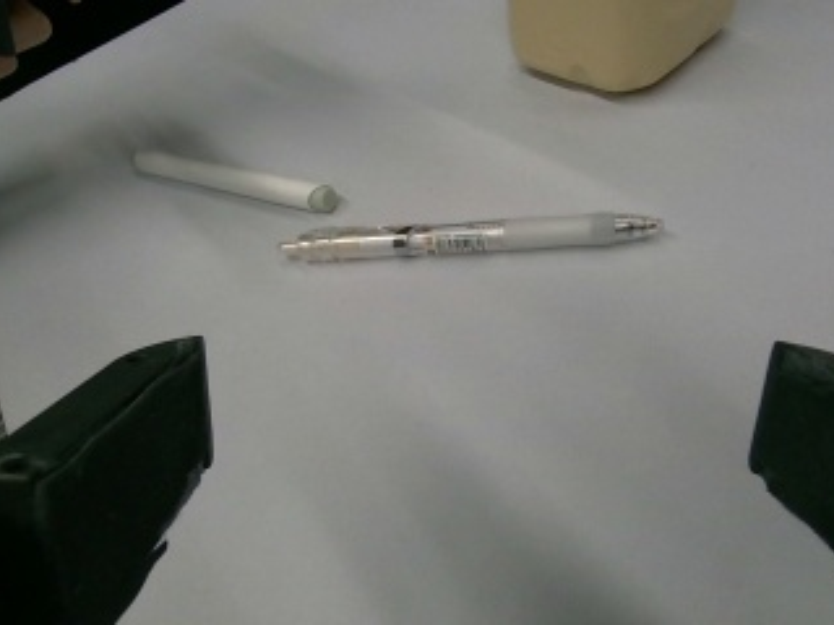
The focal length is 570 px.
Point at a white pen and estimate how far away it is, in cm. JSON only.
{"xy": [600, 227], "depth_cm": 19.5}
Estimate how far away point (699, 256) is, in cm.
18.5
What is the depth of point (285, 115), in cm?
31.7
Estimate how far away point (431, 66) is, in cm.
30.5
